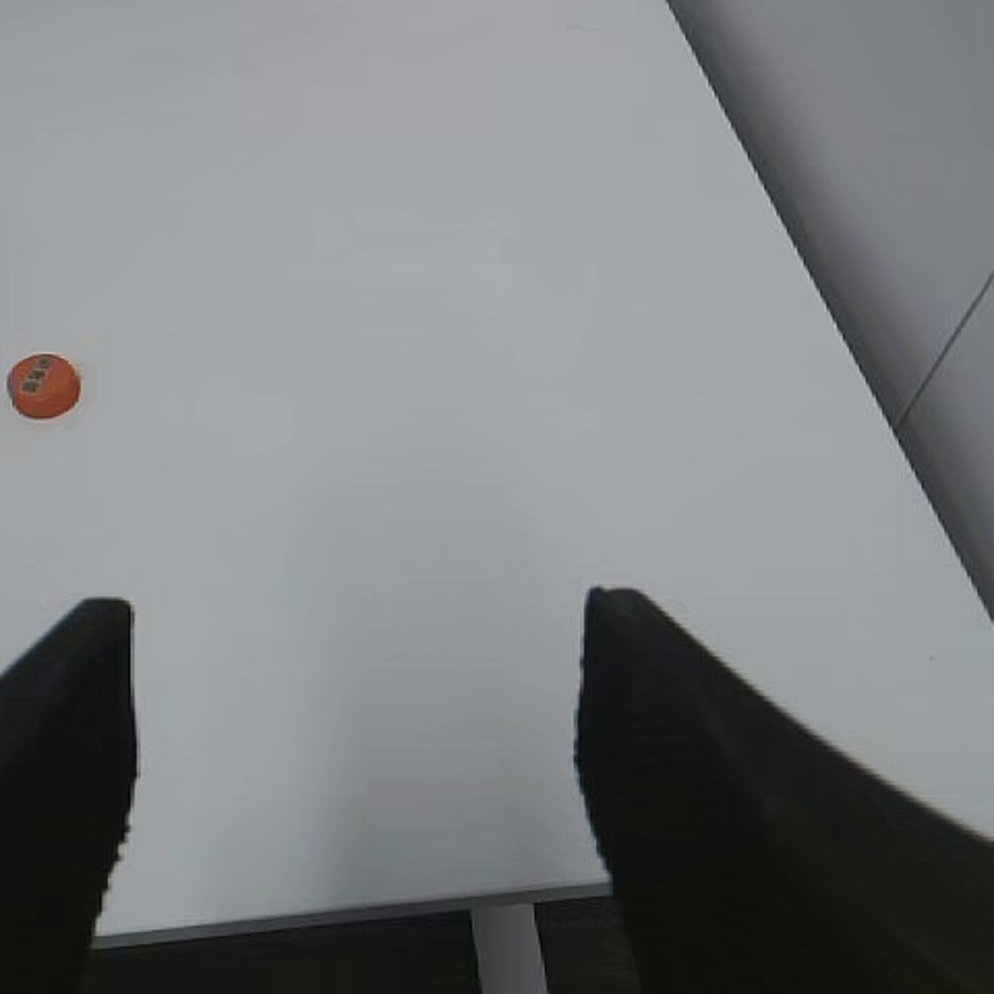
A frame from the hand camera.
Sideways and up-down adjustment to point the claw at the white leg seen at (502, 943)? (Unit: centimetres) 5 centimeters to the right, 24 centimeters down
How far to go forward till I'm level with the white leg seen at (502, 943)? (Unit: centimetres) 16 centimeters
